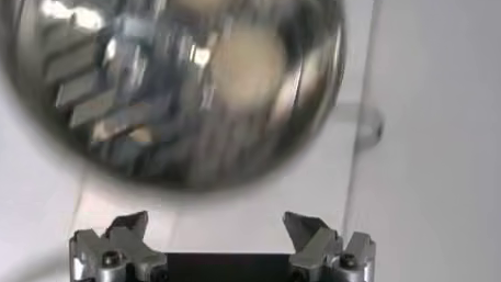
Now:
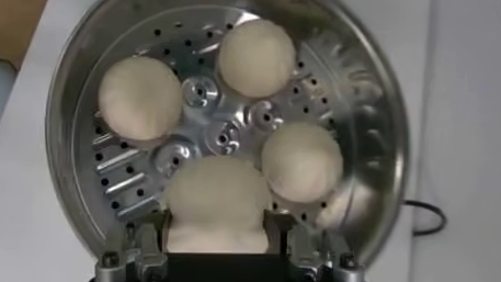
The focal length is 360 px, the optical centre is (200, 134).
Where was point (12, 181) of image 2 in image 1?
out of view
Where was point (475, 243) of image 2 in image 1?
[407, 141]
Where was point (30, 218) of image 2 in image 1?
out of view
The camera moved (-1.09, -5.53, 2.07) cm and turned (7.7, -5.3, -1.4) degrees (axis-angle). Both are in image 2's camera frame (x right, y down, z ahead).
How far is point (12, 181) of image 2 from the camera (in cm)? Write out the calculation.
Match in image 1: out of view, so can't triangulate
Depth by eye ≈ 44.3 cm
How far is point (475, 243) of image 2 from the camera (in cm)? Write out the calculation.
Match in image 1: (407, 141)
Lens distortion: small
With the camera's turn undone = (407, 141) rotated by (-7.7, 5.3, 1.4) degrees = (456, 198)
Disparity in y = 198 - 243 = -45 px
Pixels from centre = 198 - 134 = 64 px
Depth = (focal length · move down - pixels from centre · move ahead) / disparity = (360 · (-5.53) - 64 · 2.07) / (-45) = (-1990.8 - 132.48) / (-45) = -2123.28 / (-45) = 47.2 cm
